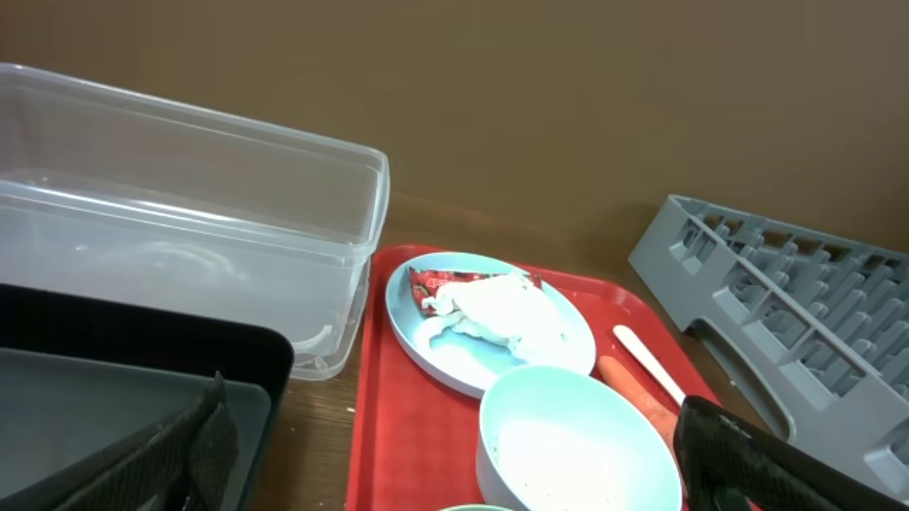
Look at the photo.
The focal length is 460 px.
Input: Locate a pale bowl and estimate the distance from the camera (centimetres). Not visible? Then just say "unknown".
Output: (577, 447), 29.4 cm
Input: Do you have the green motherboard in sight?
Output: No.
